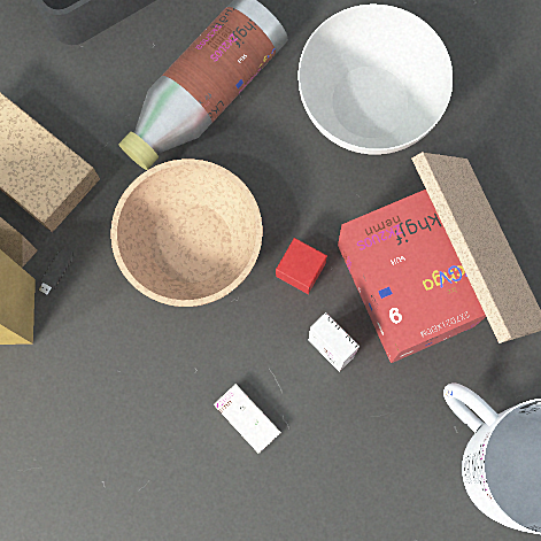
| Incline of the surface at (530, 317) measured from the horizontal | 58 degrees |
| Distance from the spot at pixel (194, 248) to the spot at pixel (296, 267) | 87 mm |
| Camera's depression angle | 79 degrees |
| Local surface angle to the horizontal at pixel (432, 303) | 0 degrees |
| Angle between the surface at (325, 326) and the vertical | 90 degrees |
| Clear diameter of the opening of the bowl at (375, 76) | 117 mm |
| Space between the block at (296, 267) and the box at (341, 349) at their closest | 28 mm |
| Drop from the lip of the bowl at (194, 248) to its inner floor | 39 mm |
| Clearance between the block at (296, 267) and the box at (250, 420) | 89 mm |
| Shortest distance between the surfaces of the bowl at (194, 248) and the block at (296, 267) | 17 mm |
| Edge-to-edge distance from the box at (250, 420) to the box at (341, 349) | 64 mm |
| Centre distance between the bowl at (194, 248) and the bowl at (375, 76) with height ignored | 186 mm |
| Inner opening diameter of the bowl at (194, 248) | 105 mm |
